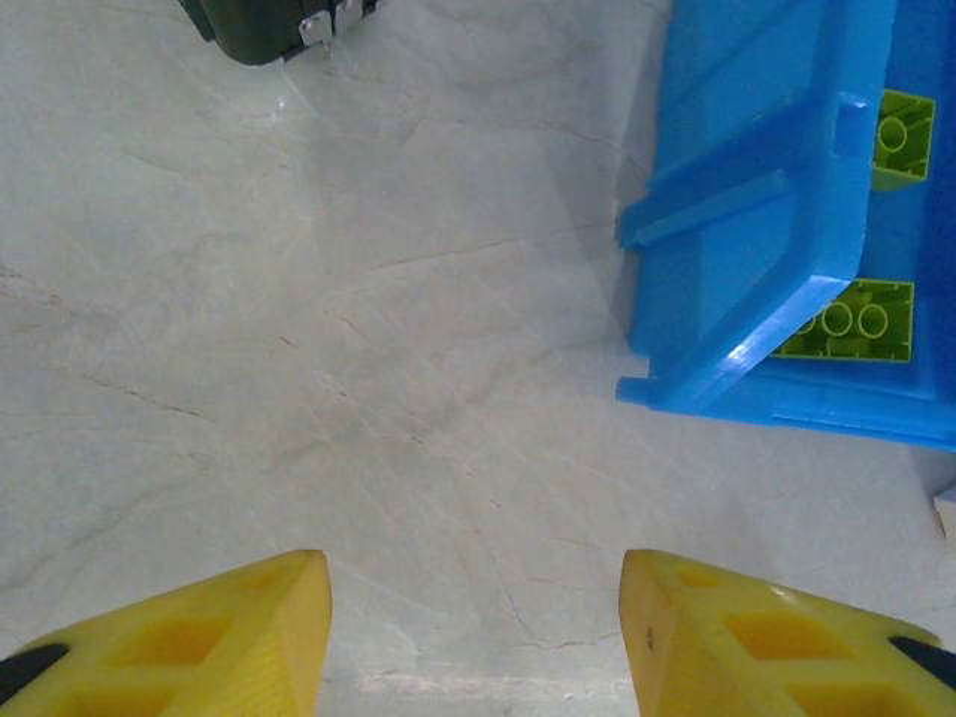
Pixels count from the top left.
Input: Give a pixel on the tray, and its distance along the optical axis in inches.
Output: (747, 224), 6 inches
